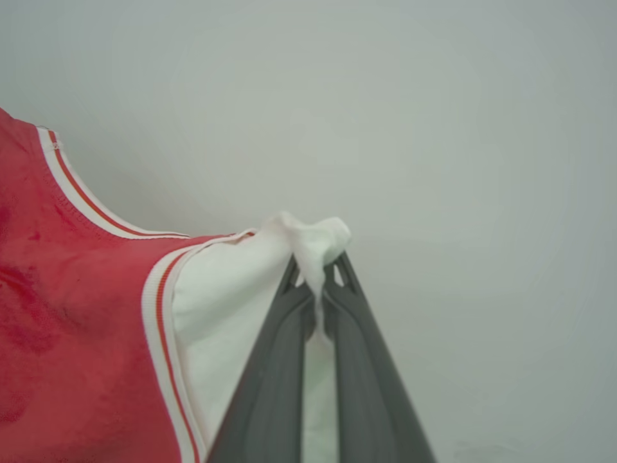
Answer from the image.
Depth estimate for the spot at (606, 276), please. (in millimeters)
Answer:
256 millimeters
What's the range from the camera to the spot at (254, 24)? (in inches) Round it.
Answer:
11 inches
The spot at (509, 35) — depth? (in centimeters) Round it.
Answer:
24 centimeters
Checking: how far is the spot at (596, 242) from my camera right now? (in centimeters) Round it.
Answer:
26 centimeters
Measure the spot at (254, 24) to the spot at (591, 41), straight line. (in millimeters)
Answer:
273 millimeters
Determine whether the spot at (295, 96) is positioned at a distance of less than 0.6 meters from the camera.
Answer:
Yes
